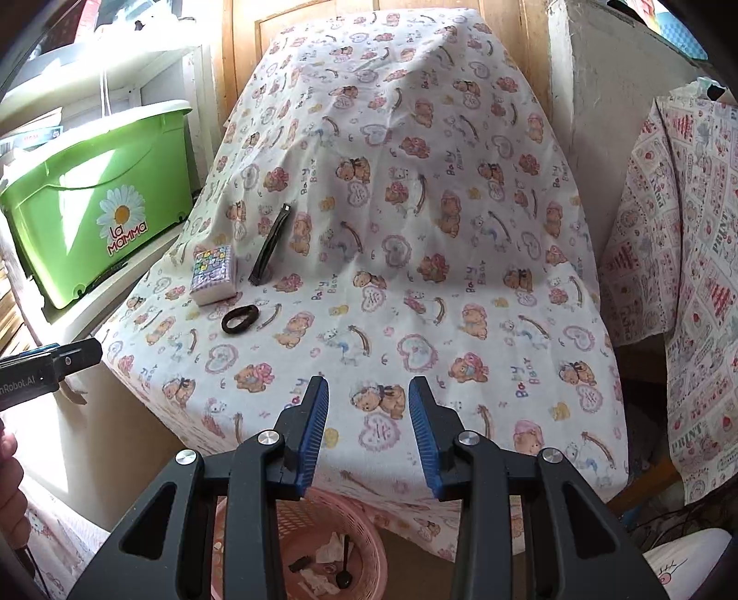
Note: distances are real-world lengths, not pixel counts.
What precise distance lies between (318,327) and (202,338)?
0.120 m

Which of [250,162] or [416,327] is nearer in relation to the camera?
[416,327]

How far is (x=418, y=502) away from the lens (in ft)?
0.492

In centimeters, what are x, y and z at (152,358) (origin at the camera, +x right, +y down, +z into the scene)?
(-21.9, 4.8, 22.4)

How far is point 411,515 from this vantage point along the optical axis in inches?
10.59

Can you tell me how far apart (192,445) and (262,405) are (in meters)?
0.308

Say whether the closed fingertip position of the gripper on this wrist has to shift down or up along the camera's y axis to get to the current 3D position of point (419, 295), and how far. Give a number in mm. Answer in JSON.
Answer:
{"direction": "up", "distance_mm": 52}

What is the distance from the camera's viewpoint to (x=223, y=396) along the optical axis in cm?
19.3

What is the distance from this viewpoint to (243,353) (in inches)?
9.05

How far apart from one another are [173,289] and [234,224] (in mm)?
126

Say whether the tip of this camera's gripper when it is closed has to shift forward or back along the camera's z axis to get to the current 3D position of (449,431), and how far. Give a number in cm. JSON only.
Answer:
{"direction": "back", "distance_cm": 4.9}

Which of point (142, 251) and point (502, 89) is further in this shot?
point (142, 251)

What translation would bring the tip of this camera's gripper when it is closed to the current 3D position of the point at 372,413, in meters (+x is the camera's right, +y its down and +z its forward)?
(0.002, 0.032, 0.051)

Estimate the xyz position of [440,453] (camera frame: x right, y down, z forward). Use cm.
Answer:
(2.0, 4.0, 7.1)

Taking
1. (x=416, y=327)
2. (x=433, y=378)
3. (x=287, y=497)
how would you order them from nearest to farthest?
(x=287, y=497) → (x=433, y=378) → (x=416, y=327)

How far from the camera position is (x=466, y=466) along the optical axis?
2.68 inches

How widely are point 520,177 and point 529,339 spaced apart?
0.214m

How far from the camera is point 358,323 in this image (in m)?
0.255

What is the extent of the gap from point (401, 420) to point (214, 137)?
2.115 ft

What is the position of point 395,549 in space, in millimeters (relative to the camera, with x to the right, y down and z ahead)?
(42, 378, 332)

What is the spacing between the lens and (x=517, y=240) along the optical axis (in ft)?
0.919

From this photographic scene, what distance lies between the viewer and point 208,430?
0.613 feet

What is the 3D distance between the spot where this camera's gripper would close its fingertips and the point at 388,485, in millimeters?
70

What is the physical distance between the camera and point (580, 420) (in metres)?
0.154

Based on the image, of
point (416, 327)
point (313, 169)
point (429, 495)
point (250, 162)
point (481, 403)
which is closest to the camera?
point (429, 495)

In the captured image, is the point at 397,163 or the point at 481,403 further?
the point at 397,163
